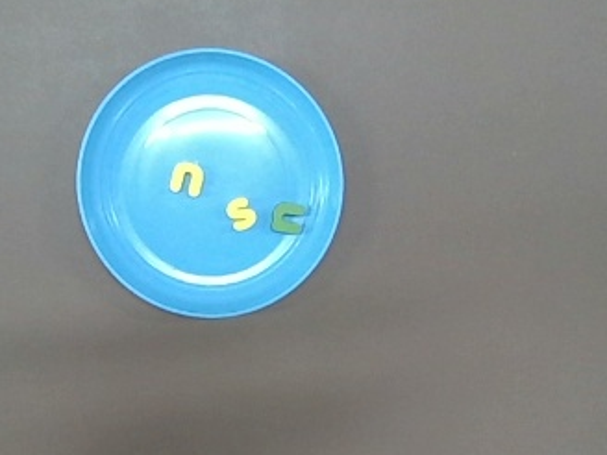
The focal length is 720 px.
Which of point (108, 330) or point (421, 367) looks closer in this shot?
point (108, 330)

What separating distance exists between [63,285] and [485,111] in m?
0.36

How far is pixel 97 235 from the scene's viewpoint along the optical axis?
52.9cm

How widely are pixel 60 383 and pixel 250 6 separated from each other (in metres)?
0.33

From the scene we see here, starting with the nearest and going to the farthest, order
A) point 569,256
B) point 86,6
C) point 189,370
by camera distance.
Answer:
1. point 86,6
2. point 189,370
3. point 569,256

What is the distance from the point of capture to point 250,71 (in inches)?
21.39

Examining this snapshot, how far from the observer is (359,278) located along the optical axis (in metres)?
0.59

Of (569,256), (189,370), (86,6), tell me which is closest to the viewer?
(86,6)

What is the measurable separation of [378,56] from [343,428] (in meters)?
0.30

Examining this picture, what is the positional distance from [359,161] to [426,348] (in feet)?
0.54

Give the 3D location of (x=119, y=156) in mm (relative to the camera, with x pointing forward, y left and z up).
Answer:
(541, 139, 53)

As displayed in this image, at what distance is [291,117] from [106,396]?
10.45 inches

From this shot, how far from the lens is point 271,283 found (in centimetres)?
55.9

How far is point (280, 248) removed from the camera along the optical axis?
56.7cm

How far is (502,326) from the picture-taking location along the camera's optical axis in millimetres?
611

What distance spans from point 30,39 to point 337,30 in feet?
0.75

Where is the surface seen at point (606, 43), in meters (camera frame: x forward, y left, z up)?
(0.602, -0.237, 0.143)

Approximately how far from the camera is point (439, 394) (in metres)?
0.61

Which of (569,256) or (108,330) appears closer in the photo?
(108,330)

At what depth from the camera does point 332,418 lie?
0.59 m

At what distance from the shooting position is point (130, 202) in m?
0.55

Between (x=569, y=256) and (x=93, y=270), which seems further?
(x=569, y=256)

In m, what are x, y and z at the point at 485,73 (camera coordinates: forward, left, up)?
(0.589, -0.141, 0.118)
